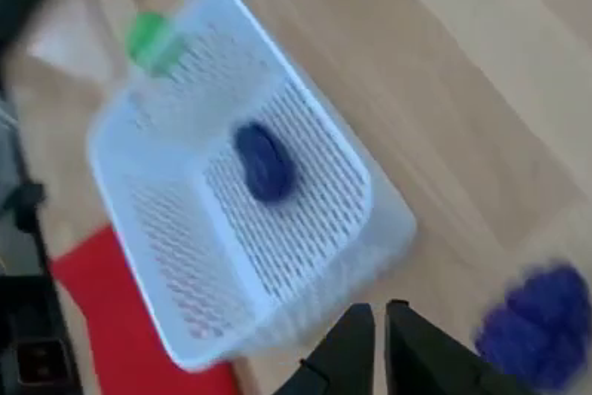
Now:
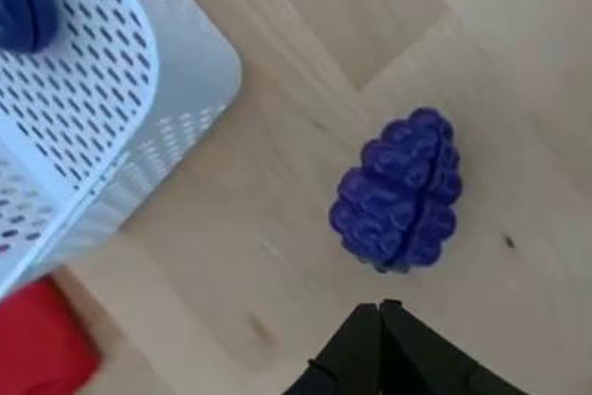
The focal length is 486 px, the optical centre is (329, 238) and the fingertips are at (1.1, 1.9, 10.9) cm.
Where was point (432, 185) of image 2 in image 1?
[566, 322]
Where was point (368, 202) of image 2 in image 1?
[509, 328]
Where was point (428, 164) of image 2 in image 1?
[562, 302]
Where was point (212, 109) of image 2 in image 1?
[390, 251]
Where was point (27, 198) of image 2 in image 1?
[239, 304]
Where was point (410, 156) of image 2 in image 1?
[547, 294]
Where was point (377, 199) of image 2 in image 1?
[517, 326]
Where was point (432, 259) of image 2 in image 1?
[564, 385]
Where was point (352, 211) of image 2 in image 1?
[494, 334]
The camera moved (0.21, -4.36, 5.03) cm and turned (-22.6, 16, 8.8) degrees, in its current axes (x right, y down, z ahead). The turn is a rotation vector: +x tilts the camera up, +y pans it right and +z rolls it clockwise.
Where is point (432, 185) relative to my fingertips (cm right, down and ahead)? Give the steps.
Match in image 1: (566, 322)
Lens distortion: small
Without the rotation = (566, 322) rotated by (22.6, -16, -8.8) degrees = (412, 103)
Shift in y = 103 - 185 = -82 px
Pixels from centre = 103 - 238 = -135 px
Depth = (focal length * move down - pixels from centre * move ahead) / shift = (486 * (-4.36) - (-135) * 5.03) / (-82) = (-2118.96 - (-679.05)) / (-82) = -1439.91 / (-82) = 17.6 cm
Right of the camera = (x - centre x) * depth / focal length = (432 - 329) * 17.6 / 486 = 3.7 cm
Down from the camera = (y - centre y) * depth / focal length = (185 - 238) * 17.6 / 486 = -1.9 cm
Offset = (right, down, depth) - fingertips = (3.7, -1.9, 17.6) - (1.1, 1.9, 10.9) = (2.6, -3.8, 6.7) cm
Would the fingertips close on that exact spot? no
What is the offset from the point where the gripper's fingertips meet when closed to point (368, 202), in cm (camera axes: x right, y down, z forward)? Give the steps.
Match in image 1: (509, 328)
Lens distortion: small
Without the rotation = (509, 328) rotated by (22.6, -16, -8.8) degrees = (362, 116)
Shift in y = 116 - 202 = -86 px
Pixels from centre = 116 - 238 = -122 px
Depth = (focal length * move down - pixels from centre * move ahead) / shift = (486 * (-4.36) - (-122) * 5.03) / (-86) = (-2118.96 - (-613.66)) / (-86) = -1505.3 / (-86) = 17.5 cm
Right of the camera = (x - centre x) * depth / focal length = (368 - 329) * 17.5 / 486 = 1.4 cm
Down from the camera = (y - centre y) * depth / focal length = (202 - 238) * 17.5 / 486 = -1.3 cm
Offset = (right, down, depth) - fingertips = (1.4, -1.3, 17.5) - (1.1, 1.9, 10.9) = (0.3, -3.2, 6.6) cm
Would the fingertips close on that exact spot? no
